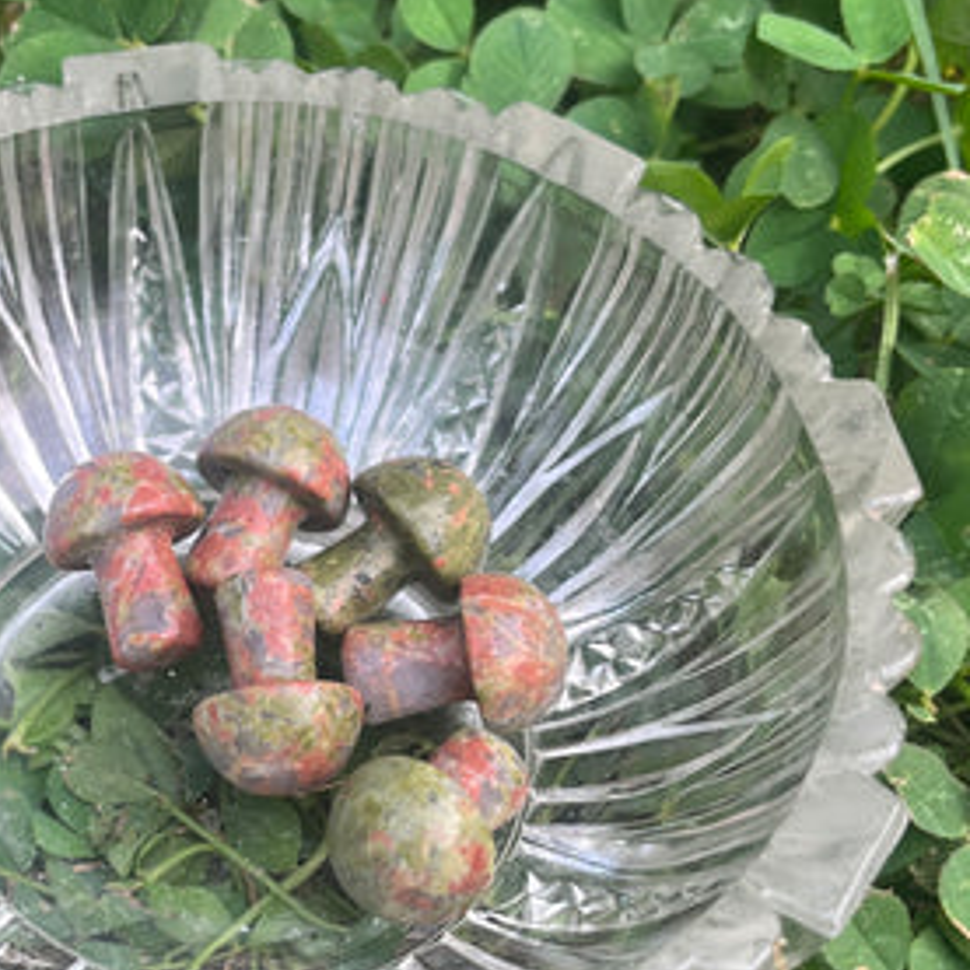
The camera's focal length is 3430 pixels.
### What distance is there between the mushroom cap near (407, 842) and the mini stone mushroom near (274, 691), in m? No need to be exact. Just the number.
0.03

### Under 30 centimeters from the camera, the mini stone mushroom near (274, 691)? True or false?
false

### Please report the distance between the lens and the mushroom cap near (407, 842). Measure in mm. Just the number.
457

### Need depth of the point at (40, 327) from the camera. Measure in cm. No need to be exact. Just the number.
53

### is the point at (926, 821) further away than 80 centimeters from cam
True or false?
false

